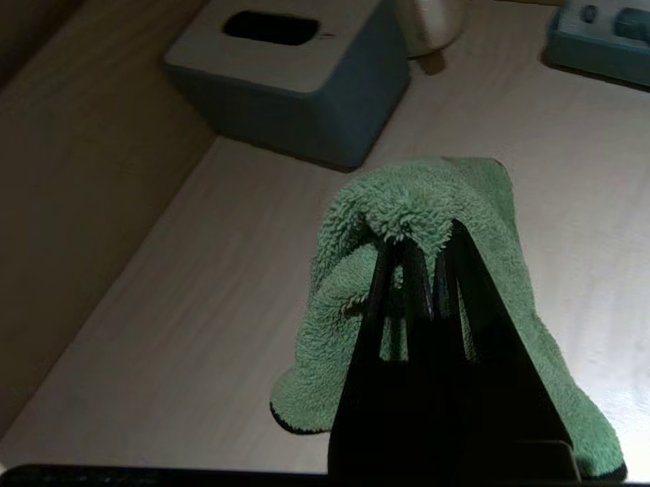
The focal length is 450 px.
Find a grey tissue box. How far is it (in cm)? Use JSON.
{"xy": [286, 66], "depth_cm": 31.3}
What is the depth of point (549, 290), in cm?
29.2
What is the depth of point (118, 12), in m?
0.322
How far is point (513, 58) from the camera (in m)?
0.385
